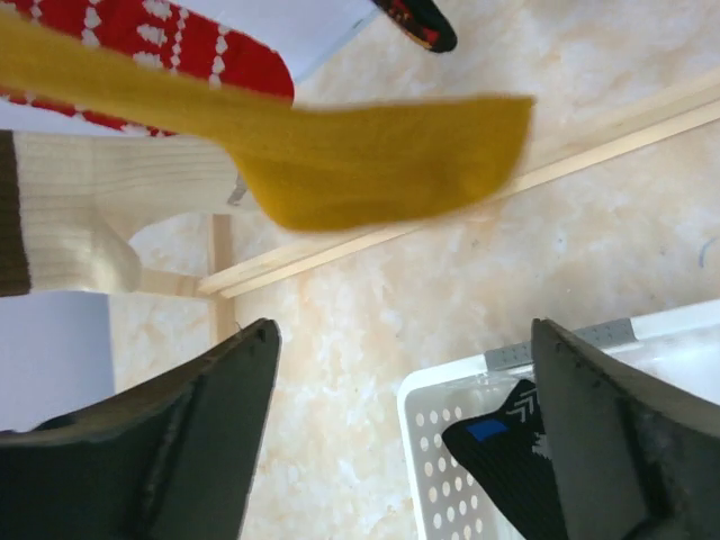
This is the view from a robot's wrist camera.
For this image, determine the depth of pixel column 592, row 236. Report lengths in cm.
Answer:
I'd say 31.9 cm.
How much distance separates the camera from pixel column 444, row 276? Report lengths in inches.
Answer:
Depth: 15.3 in.
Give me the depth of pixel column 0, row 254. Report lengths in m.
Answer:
0.227 m.
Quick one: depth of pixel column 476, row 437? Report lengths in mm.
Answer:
Approximately 298 mm.
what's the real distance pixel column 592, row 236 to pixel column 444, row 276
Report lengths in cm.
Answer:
Somewhere around 11.7 cm.
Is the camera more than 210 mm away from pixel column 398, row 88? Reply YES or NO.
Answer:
YES
